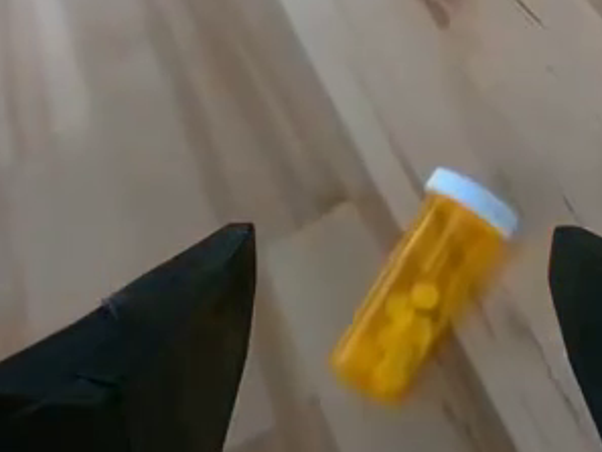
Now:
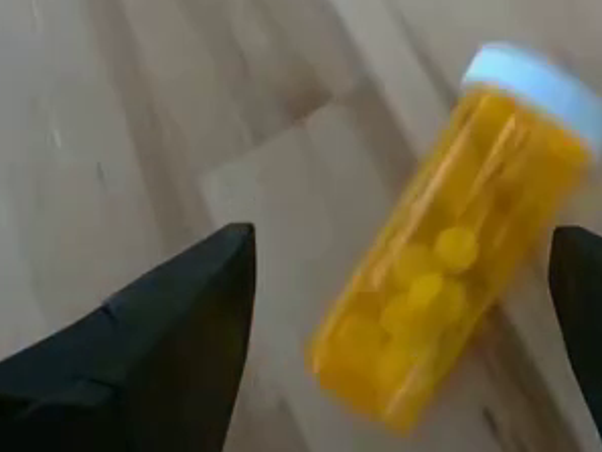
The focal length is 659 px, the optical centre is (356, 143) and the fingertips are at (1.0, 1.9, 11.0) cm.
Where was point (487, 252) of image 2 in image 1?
[444, 296]
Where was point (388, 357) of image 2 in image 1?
[382, 364]
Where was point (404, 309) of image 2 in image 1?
[391, 333]
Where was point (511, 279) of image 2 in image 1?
[458, 313]
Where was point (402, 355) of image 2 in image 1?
[391, 363]
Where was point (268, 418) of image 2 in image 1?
[304, 406]
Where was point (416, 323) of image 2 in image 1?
[399, 342]
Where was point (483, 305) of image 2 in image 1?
[437, 327]
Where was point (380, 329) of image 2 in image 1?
[377, 346]
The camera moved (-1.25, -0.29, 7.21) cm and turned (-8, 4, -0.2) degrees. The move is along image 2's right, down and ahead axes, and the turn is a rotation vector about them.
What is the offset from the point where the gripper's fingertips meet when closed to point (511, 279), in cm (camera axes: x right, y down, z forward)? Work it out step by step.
In image 1: (458, 313)
Lens distortion: small
Corrected for the turn = (458, 313) rotated by (8, -4, 0.2) degrees = (409, 217)
Shift in x = 409 − 511 = -102 px
Pixels from centre = 409 − 356 = 53 px
Depth = (focal length × move right − pixels from centre × move ahead) / shift = (659 × (-1.25) − 53 × 7.21) / (-102) = (-823.75 − 382.13) / (-102) = -1205.88 / (-102) = 11.8 cm
Right of the camera = (x − centre x) × depth / focal length = (511 − 356) × 11.8 / 659 = 2.8 cm
Down from the camera = (y − centre y) × depth / focal length = (279 − 143) × 11.8 / 659 = 2.4 cm
From the fingertips = (right, down, depth) − fingertips = (2.8, 2.4, 11.8) − (1.0, 1.9, 11.0) = (1.8, 0.5, 0.8) cm
If I closed now, would that point be between the fingertips? maybe
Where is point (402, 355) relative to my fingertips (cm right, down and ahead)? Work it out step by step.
In image 1: (391, 363)
Lens distortion: small
Corrected for the turn = (391, 363) rotated by (8, -4, 0.2) degrees = (344, 264)
Shift in y = 264 − 355 = -91 px
Pixels from centre = 264 − 143 = 121 px
Depth = (focal length × move down − pixels from centre × move ahead) / shift = (659 × (-0.29) − 121 × 7.21) / (-91) = (-191.11 − 872.41) / (-91) = -1063.52 / (-91) = 11.7 cm
Right of the camera = (x − centre x) × depth / focal length = (402 − 356) × 11.7 / 659 = 0.8 cm
Down from the camera = (y − centre y) × depth / focal length = (355 − 143) × 11.7 / 659 = 3.8 cm
From the fingertips = (right, down, depth) − fingertips = (0.8, 3.8, 11.7) − (1.0, 1.9, 11.0) = (-0.2, 1.9, 0.7) cm
If I closed now, would that point be between the fingertips? no
